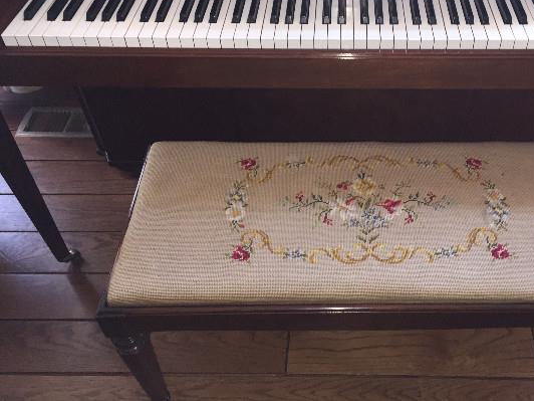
Q1. How much does the floral embroidery measure along its longest side? Give it in meters. Answer in JSON.
A1. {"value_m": 0.48}

Q2. How long is the wood plank at (415,353) in reality? Give it in meters. Answer in JSON.
A2. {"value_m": 0.49}

